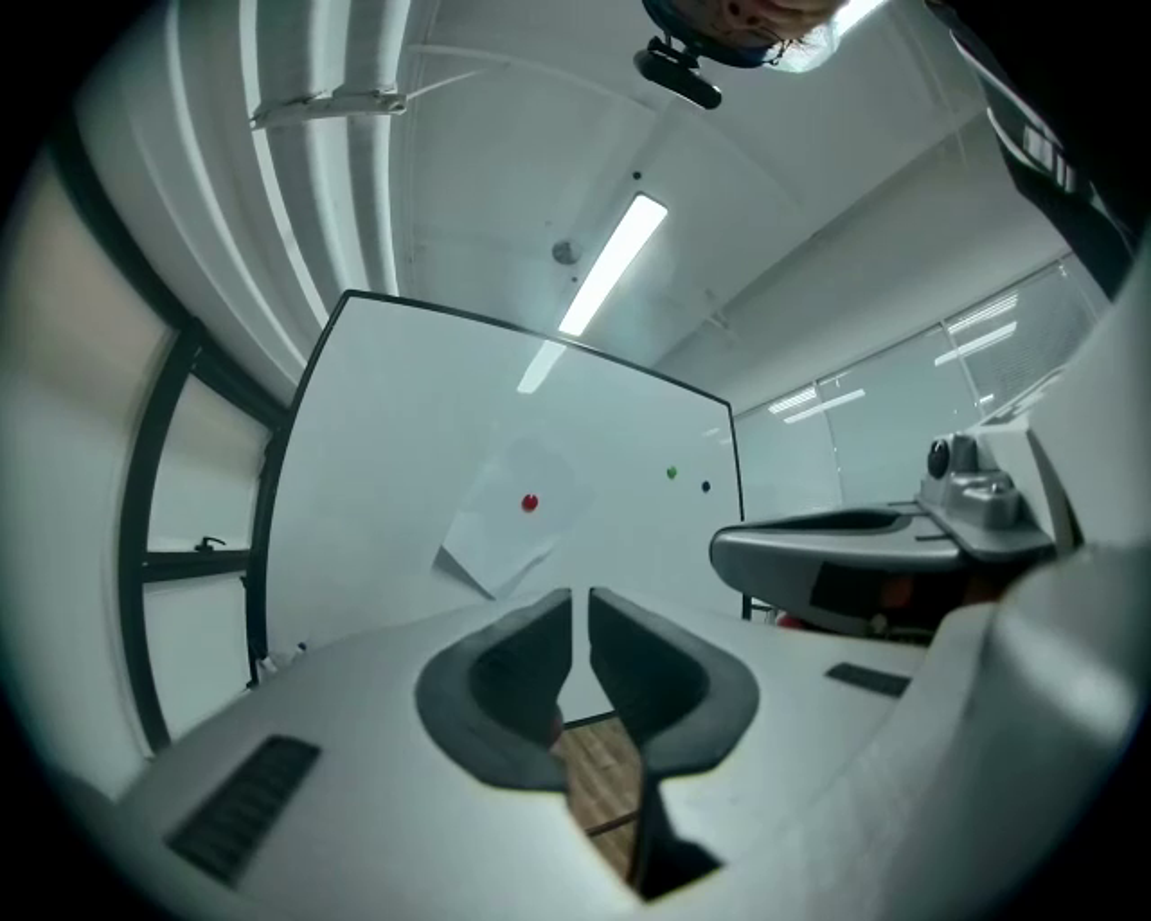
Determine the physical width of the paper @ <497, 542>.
Approx. 0.196 m
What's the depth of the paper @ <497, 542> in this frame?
Approx. 0.471 m
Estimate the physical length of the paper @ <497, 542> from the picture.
Approx. 0.288 m
